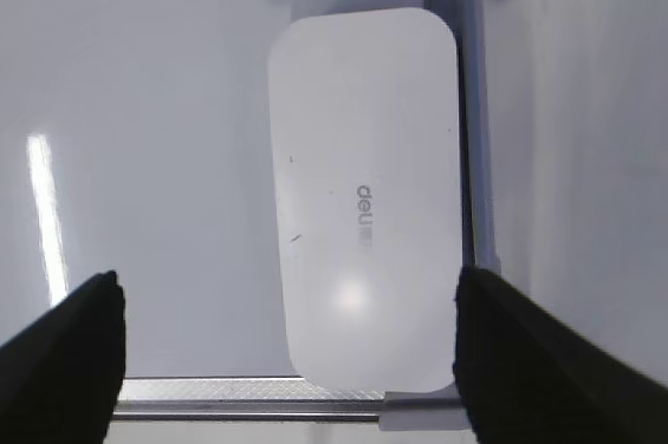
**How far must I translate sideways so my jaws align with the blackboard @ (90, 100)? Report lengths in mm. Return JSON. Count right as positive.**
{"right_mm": -79}

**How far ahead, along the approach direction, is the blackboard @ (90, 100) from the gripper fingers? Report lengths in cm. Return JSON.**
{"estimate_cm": 13.7}

